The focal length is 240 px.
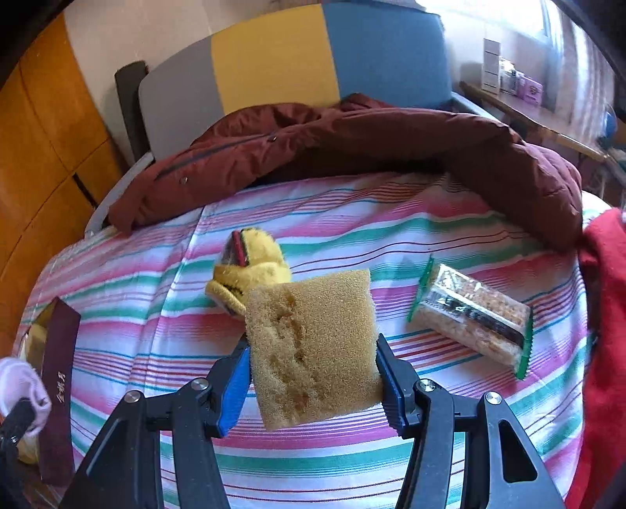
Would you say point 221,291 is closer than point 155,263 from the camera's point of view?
Yes

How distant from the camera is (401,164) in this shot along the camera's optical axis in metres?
0.25

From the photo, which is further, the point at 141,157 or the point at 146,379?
the point at 141,157

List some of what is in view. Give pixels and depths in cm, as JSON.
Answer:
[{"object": "wrapped bar", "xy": [473, 325], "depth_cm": 13.6}, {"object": "yellow sock", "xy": [250, 274], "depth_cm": 16.4}, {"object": "brown jacket", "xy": [352, 144], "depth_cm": 23.5}, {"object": "sponge", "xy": [313, 348], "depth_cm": 9.6}]

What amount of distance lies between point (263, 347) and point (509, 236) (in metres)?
0.25

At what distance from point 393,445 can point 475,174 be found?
266 mm

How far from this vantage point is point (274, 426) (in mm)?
90

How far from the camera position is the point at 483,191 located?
0.21 meters

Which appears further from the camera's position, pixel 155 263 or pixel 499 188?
pixel 155 263

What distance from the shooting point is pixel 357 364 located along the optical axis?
0.09m

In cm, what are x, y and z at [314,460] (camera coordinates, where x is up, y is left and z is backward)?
(-11.8, -0.2, -11.9)

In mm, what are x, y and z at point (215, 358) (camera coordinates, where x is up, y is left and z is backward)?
(-65, 75, -169)

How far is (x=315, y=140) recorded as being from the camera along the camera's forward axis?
0.24 meters

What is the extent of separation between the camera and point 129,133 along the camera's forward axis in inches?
27.36

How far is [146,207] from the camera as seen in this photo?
0.26 metres

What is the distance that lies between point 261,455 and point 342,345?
0.349ft

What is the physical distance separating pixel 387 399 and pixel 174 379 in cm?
16.8

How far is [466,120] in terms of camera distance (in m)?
0.16
